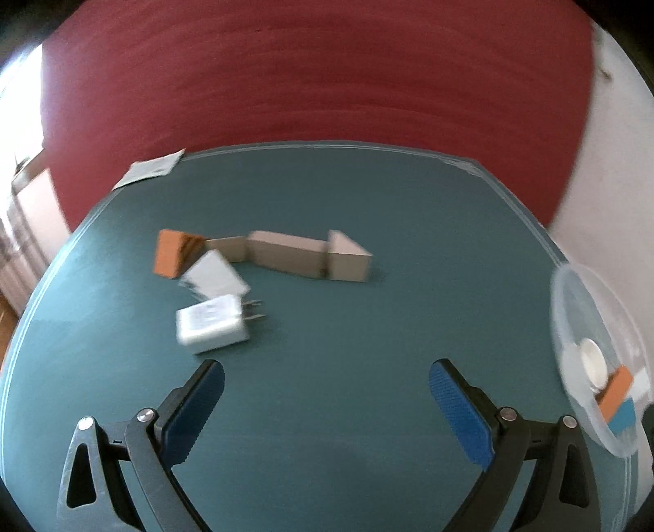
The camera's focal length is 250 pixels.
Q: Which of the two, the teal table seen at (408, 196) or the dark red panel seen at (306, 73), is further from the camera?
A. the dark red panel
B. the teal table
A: A. the dark red panel
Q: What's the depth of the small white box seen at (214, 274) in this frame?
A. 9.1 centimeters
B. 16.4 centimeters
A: B. 16.4 centimeters
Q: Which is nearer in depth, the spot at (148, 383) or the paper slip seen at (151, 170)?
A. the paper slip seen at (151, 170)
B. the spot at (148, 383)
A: B. the spot at (148, 383)
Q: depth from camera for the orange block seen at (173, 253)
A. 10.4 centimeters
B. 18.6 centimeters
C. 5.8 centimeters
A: B. 18.6 centimeters
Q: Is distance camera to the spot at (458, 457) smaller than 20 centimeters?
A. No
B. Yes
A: B. Yes
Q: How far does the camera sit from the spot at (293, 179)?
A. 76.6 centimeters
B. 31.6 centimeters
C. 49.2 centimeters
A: B. 31.6 centimeters
